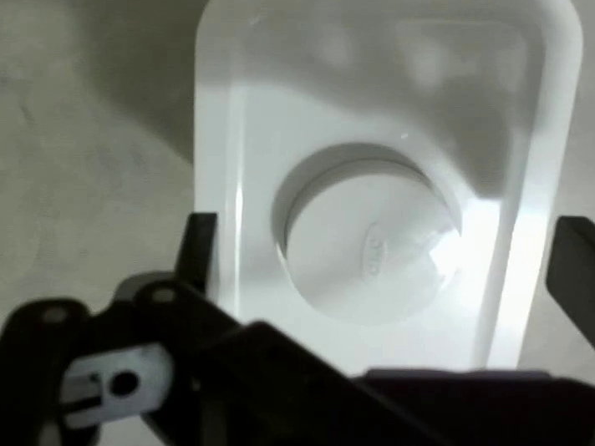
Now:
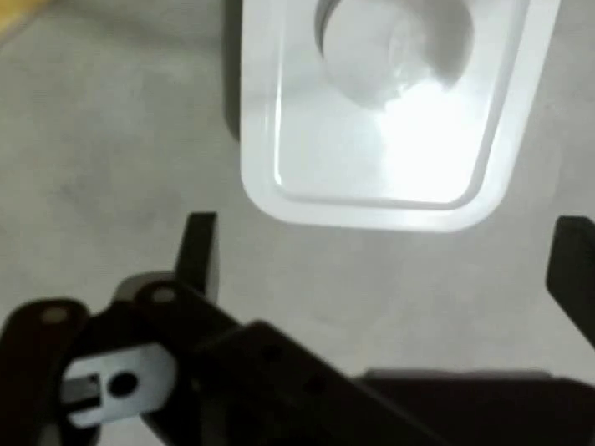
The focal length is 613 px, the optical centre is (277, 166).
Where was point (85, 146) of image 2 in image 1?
hidden
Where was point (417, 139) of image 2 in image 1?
out of view
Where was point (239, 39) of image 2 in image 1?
hidden
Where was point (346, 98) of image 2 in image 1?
hidden
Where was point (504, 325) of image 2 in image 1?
out of view
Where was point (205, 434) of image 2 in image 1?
on the gripper
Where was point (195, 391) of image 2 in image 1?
on the gripper
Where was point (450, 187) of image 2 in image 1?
out of view
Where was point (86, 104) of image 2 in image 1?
hidden
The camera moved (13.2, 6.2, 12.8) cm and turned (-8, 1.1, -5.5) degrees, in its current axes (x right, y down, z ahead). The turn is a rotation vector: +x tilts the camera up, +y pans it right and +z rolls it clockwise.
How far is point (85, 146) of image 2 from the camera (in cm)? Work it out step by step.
In image 1: hidden, so can't triangulate
Estimated depth ≈ 28.2 cm
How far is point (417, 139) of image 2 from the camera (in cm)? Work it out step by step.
In image 1: out of view, so can't triangulate
Estimated depth ≈ 26.8 cm
